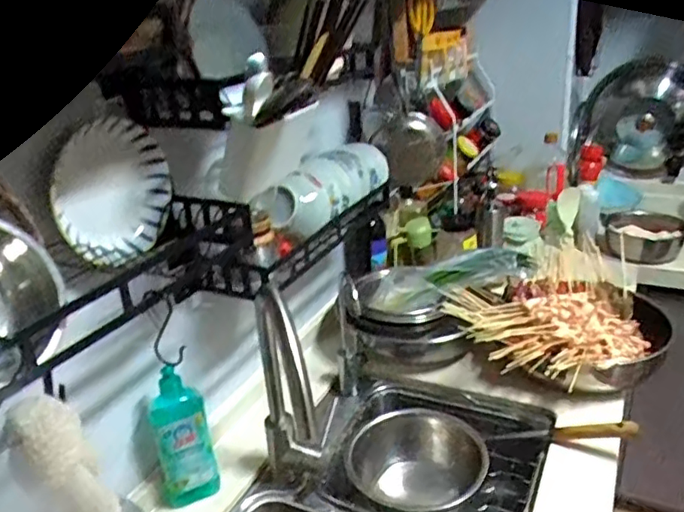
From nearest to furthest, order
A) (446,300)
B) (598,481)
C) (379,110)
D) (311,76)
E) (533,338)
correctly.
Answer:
1. (311,76)
2. (598,481)
3. (533,338)
4. (446,300)
5. (379,110)

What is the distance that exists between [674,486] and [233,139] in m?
1.53

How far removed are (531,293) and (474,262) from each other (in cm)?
12.5

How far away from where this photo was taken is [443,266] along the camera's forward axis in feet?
3.59

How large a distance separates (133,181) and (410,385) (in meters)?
0.59

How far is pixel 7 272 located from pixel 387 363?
682mm

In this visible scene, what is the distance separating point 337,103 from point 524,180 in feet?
2.13

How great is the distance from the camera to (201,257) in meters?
0.81

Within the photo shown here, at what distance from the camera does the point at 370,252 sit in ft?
4.17

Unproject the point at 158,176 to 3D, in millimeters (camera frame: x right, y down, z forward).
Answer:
(-233, -102, 750)

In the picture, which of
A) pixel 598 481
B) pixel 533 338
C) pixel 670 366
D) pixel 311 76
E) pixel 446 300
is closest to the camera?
pixel 311 76

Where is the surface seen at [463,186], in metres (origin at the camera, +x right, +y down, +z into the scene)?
(0.304, -0.174, 1.475)

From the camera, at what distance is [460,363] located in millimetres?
1030

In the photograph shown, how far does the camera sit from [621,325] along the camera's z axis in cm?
99.1

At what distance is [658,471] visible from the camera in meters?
1.56

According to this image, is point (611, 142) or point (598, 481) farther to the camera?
point (611, 142)

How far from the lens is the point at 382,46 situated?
3.761ft

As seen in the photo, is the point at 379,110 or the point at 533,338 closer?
the point at 533,338

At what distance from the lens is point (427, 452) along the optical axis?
95.8 cm

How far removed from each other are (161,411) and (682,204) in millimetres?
1397

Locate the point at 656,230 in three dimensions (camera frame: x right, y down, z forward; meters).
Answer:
(0.739, -0.061, 1.386)

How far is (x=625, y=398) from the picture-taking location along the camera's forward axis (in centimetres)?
94.9

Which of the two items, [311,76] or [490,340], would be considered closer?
[311,76]
